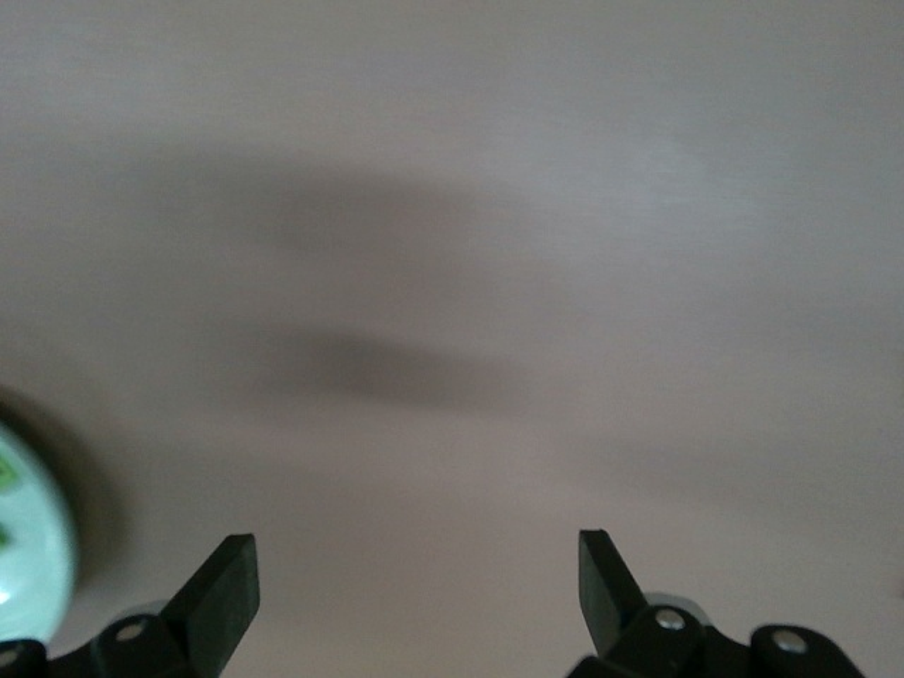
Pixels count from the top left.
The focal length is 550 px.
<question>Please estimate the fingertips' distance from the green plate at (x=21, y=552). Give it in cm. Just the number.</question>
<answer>30.1</answer>
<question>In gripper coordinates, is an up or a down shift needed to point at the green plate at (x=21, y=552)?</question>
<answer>down</answer>
